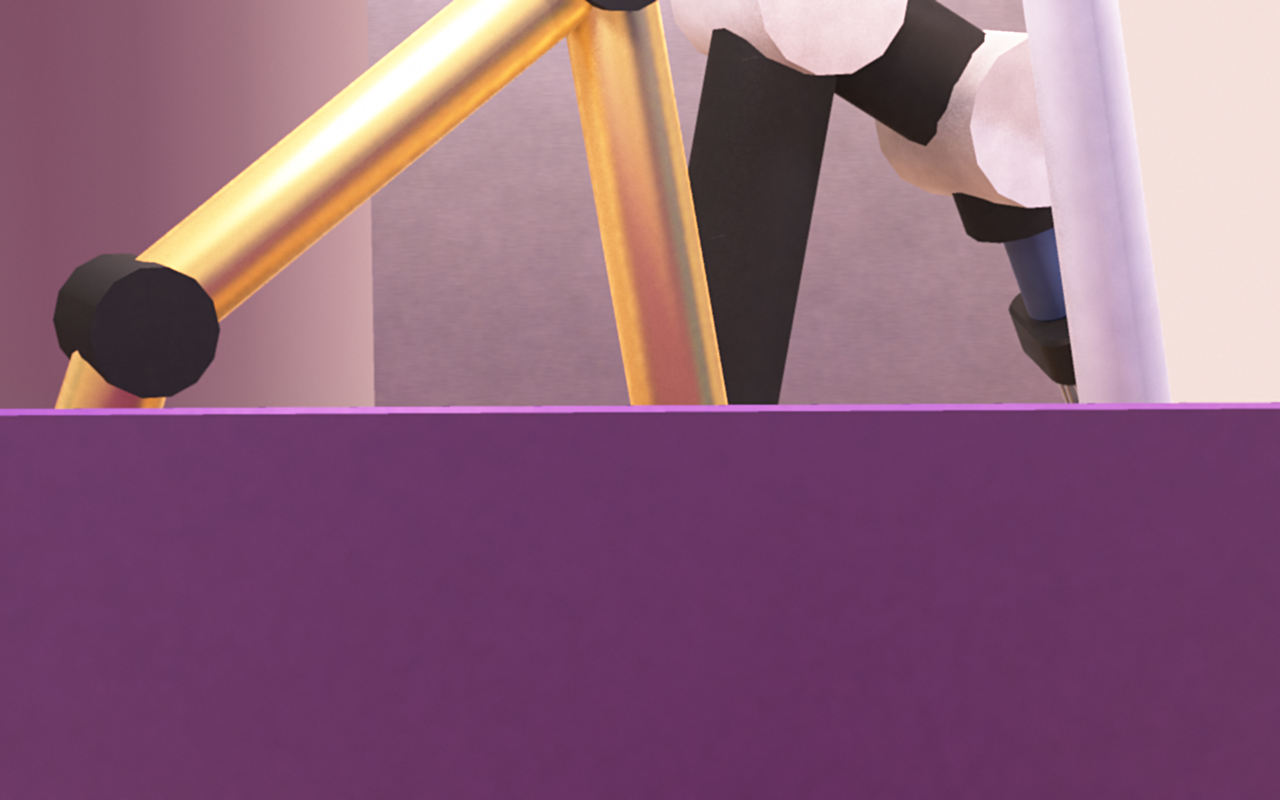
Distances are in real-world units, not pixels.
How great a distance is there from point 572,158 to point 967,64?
1.041 metres

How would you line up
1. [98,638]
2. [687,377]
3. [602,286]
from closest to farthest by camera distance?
[98,638] → [687,377] → [602,286]

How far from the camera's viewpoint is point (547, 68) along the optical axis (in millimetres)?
3516

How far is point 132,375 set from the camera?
2093mm

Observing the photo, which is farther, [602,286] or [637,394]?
[602,286]

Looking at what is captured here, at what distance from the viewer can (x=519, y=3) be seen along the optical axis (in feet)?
7.142

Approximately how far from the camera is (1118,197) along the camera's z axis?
2.339 meters

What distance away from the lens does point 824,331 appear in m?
3.546

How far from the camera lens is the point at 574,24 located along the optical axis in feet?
7.221

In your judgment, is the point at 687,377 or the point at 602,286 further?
the point at 602,286

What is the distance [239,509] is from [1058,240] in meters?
0.679

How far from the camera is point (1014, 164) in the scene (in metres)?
2.514

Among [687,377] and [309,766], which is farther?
[687,377]

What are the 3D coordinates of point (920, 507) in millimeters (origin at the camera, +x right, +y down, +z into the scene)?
(130, 50, 1860)

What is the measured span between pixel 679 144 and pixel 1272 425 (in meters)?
0.494

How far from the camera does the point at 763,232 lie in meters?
2.491

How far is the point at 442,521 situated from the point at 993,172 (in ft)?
2.436

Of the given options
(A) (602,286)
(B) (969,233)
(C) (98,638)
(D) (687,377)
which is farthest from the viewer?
(A) (602,286)

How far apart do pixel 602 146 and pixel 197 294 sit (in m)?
0.259

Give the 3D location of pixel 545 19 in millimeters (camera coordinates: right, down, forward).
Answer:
(-52, -207, 2183)

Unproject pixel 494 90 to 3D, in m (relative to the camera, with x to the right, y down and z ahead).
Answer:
(-0.079, -0.169, 2.185)

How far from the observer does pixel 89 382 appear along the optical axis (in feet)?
6.915

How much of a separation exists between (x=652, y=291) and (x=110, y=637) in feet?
1.554
